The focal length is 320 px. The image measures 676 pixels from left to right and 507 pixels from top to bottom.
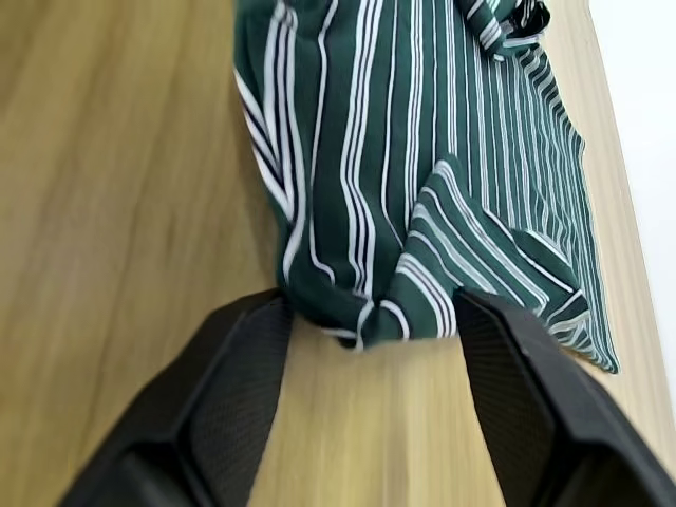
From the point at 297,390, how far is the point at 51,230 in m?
0.080

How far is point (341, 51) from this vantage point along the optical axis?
12.9 cm

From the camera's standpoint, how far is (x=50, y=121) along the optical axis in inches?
3.17

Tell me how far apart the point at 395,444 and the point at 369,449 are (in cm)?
1.5

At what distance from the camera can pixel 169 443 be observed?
0.051 metres

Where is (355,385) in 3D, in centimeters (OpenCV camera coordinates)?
(0.5, 4.4, 12.4)

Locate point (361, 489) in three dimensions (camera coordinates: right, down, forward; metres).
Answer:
(0.007, 0.080, 0.117)

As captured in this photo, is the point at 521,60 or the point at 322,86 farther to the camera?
the point at 521,60

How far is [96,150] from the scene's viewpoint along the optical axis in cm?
8.5

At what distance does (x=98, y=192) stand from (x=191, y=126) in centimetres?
3.4

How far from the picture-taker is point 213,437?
6.1 cm

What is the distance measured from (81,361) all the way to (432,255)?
0.407 feet

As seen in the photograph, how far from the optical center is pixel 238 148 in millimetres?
110

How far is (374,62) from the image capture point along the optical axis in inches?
5.65

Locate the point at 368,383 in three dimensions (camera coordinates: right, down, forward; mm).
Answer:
(11, 45, 128)

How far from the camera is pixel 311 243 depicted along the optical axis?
105 mm

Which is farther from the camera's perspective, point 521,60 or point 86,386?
point 521,60

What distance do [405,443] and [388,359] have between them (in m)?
0.035

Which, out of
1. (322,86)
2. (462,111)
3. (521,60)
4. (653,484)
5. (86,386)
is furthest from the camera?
(521,60)

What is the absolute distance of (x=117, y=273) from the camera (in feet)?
0.273

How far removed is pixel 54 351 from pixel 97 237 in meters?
0.029

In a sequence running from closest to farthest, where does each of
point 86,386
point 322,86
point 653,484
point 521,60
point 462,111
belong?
point 653,484 < point 86,386 < point 322,86 < point 462,111 < point 521,60

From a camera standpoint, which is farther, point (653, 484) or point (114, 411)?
point (114, 411)
